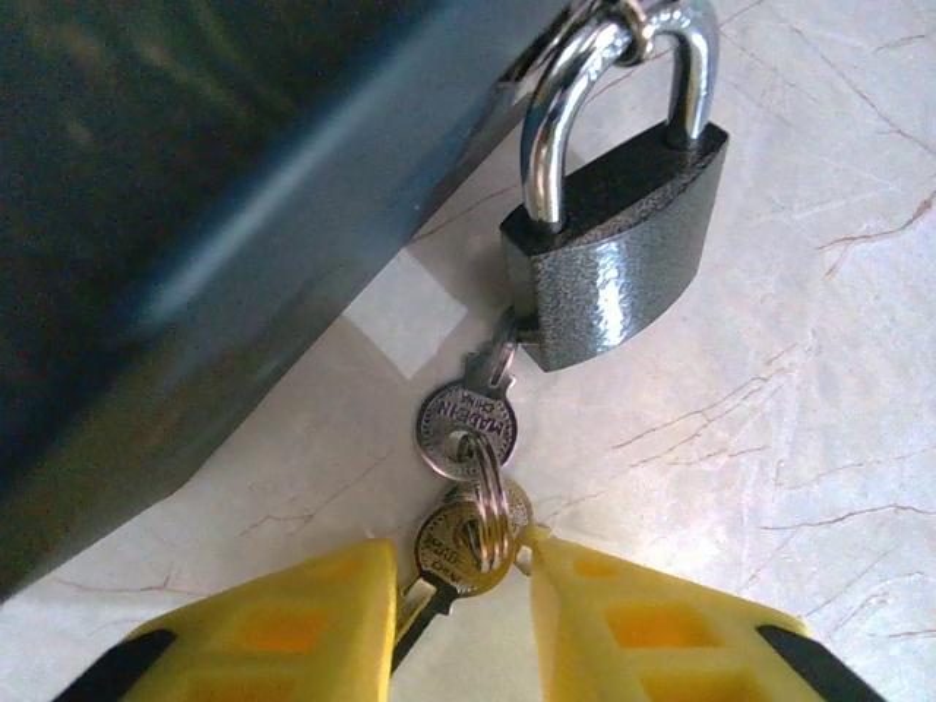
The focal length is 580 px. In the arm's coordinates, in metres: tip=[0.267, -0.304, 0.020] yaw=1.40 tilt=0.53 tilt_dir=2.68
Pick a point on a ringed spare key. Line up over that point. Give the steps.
Ringed spare key: pixel (451, 549)
Going straight down, the gripper lands at: (463, 568)
Error right in the picture ≈ -0.002 m
Error up in the picture ≈ 0.003 m
Picture right, in the arm's axes = (cos(yaw), sin(yaw)) = (cos(1.40), sin(1.40)) = (0.170, 0.985)
Picture up, in the arm's axes = (-sin(yaw), cos(yaw)) = (-0.985, 0.170)
Move = error right × picture right + error up × picture up = -0.002 × (0.170, 0.985) + 0.003 × (-0.985, 0.170) = (-0.003, -0.001) m
New position = tip + move = (0.267, -0.304) + (-0.003, -0.001) = (0.264, -0.305) m
Distance to move = √((-0.003)² + (-0.001)²) = 0.003 m
Lined up before moving (within 0.02 m)? 0.003 < 0.02, so yes
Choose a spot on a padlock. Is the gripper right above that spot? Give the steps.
Padlock: pixel (614, 263)
Going straight down, the gripper lands at: (463, 568)
Error right in the picture ≈ 0.016 m
Error up in the picture ≈ 0.045 m
Picture right, in the arm's axes = (cos(yaw), sin(yaw)) = (cos(1.40), sin(1.40)) = (0.170, 0.985)
Picture up, in the arm's axes = (-sin(yaw), cos(yaw)) = (-0.985, 0.170)
Move = error right × picture right + error up × picture up = 0.016 × (0.170, 0.985) + 0.045 × (-0.985, 0.170) = (-0.042, 0.023) m
New position = tip + move = (0.267, -0.304) + (-0.042, 0.023) = (0.225, -0.281) m
Distance to move = √((-0.042)² + 0.023²) = 0.048 m
Lined up (within 0.02 m)? 0.048 ≥ 0.02, so no
